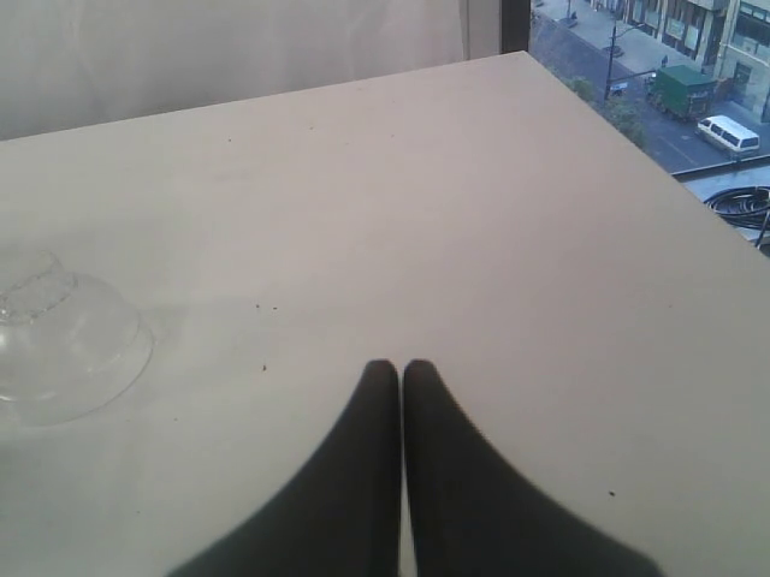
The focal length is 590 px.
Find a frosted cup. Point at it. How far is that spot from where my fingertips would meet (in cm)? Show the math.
Where the fingertips would meet: pixel (391, 429), depth ≈ 12.0 cm
Frosted cup: pixel (76, 343), depth ≈ 34.4 cm
Forward = object depth - fingertip depth = 34.4 - 12.0 = 22.4 cm
Right of the fingertips ≈ -17.8 cm
Down from the fingertips ≈ 1.2 cm
Straight-line distance = √(forward² + right² + down²) = √(22.4² + (-17.8)² + 1.2²) = 28.6 cm
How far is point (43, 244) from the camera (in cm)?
48.3
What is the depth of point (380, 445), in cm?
8.4
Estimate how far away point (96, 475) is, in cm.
30.7
